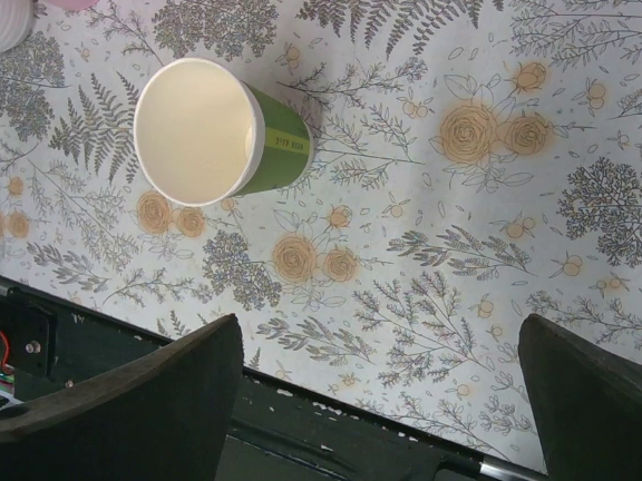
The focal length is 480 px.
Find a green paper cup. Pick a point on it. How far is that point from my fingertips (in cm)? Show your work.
Where the fingertips would meet: at (379, 323), depth ~ 14.9 cm
Green paper cup: at (222, 138), depth ~ 35.0 cm
Ahead = object depth - fingertip depth = 35.0 - 14.9 = 20.1 cm
Right of the fingertips ~ -11.6 cm
Down from the fingertips ~ -11.0 cm
Distance = sqrt(ahead**2 + right**2 + down**2) = sqrt(20.1**2 + (-11.6)**2 + (-11.0)**2) = 25.7 cm
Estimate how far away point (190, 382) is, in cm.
10.9
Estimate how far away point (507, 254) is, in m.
0.352
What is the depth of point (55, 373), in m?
0.502
